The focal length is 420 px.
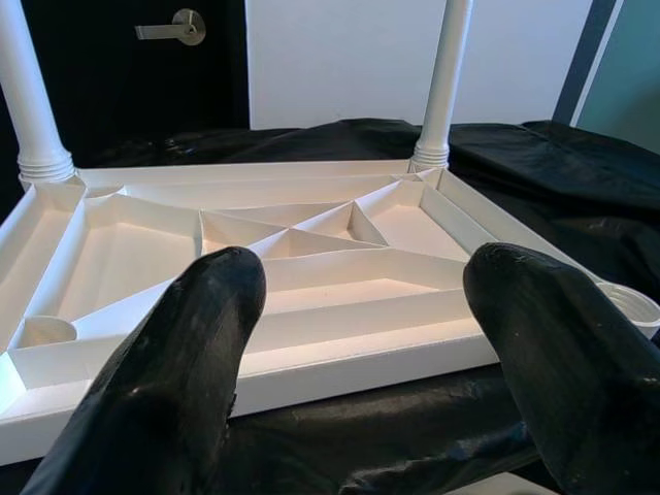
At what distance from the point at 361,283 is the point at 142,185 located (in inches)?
9.79

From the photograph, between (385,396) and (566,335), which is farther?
(385,396)

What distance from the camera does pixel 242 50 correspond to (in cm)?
72.0

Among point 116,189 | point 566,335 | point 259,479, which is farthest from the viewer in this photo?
point 116,189

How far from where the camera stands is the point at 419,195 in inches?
19.88

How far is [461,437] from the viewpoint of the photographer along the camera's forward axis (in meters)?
0.246

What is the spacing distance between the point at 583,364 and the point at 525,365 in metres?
0.016

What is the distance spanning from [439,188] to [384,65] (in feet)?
1.298

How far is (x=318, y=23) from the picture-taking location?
74.4 centimetres

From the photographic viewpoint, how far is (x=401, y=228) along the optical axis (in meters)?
0.448

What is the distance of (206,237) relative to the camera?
372 mm

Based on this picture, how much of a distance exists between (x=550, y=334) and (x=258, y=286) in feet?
0.202

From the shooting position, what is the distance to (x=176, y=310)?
68 mm

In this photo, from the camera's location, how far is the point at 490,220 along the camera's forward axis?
44.6 cm

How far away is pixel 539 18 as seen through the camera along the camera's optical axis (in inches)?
34.25

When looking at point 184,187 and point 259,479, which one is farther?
point 184,187

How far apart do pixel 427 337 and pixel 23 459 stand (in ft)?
0.764

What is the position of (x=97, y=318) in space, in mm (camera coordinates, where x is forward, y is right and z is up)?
(245, -142, -42)

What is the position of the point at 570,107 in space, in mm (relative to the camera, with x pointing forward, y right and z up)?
(1007, 570, 341)

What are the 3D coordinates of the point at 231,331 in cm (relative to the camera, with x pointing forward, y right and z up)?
(7.9, -2.0, -1.6)

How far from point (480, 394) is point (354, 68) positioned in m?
0.690

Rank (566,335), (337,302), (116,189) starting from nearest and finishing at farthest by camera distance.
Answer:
1. (566,335)
2. (337,302)
3. (116,189)

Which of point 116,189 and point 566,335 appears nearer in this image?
point 566,335
